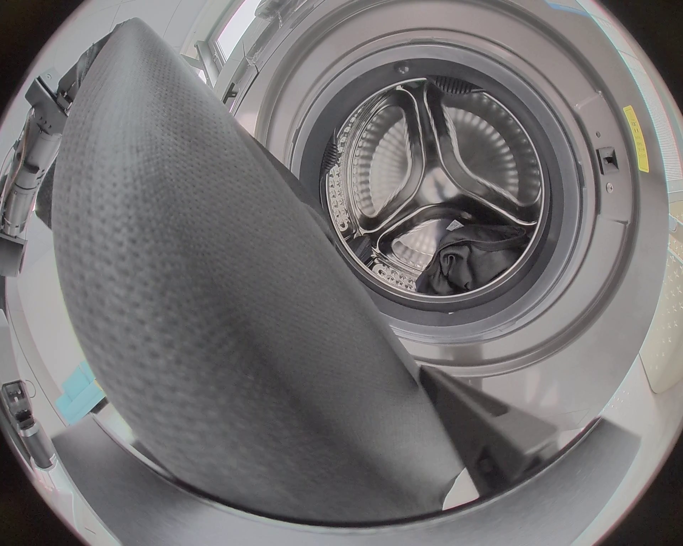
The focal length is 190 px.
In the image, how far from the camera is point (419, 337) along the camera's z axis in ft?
0.76

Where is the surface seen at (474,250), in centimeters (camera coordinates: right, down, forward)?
(18.4, -3.2, 22.1)

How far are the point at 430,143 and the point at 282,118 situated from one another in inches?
12.15

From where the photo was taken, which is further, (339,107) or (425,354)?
(425,354)

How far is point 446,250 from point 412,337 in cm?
13.6

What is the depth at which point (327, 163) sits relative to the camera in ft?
0.75

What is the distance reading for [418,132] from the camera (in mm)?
326

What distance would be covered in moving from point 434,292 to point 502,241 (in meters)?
0.13

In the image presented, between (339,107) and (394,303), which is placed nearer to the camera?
(339,107)

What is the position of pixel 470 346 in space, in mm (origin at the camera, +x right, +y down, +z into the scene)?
(158, 90, 189)

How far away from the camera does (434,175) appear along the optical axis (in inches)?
13.87

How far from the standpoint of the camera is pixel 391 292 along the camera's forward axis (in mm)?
296

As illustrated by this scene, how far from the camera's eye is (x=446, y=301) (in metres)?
0.25

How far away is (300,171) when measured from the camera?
0.20m

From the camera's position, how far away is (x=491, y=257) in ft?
0.68

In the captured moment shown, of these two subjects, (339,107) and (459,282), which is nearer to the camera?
(339,107)

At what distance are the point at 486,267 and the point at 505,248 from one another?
3.8 cm

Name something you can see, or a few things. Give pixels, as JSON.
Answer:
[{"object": "garment", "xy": [214, 284]}]
